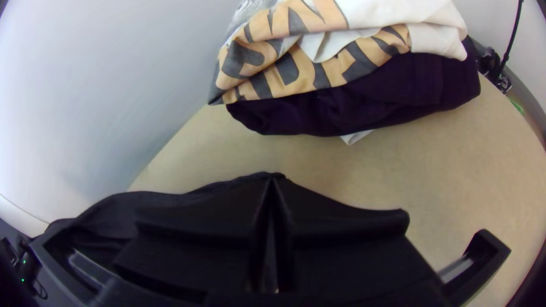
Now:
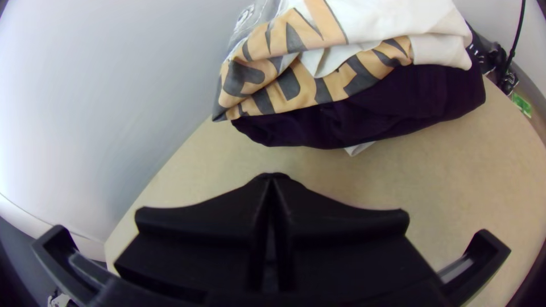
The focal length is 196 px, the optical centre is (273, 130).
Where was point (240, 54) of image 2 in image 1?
[241, 34]
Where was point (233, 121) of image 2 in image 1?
[229, 106]
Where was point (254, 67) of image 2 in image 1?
[254, 49]
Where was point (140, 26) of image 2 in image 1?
[138, 14]
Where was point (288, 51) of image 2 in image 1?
[290, 33]
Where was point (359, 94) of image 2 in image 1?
[357, 81]
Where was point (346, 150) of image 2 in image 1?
[343, 138]
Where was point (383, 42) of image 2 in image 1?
[382, 30]
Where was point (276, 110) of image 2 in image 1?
[273, 95]
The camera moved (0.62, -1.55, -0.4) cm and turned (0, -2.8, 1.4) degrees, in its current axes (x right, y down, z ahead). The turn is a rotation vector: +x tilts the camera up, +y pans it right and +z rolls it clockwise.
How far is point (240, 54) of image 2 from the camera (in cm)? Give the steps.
Match in image 1: (241, 34)
Lens distortion: too large to triangulate
Estimated depth: about 15.2 cm
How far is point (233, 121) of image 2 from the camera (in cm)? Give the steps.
Match in image 1: (229, 106)
Lens distortion: small
With the camera's turn undone = (229, 106) rotated by (0, 2.8, -1.4) degrees = (238, 107)
Shift in y = 107 - 121 = -14 px
Pixels from centre = 107 - 130 = -23 px
Depth = (focal length * move down - pixels from centre * move ahead) / shift = (196 * (-1.55) - (-23) * (-0.4)) / (-14) = (-303.8 - 9.2) / (-14) = -313 / (-14) = 22.4 cm
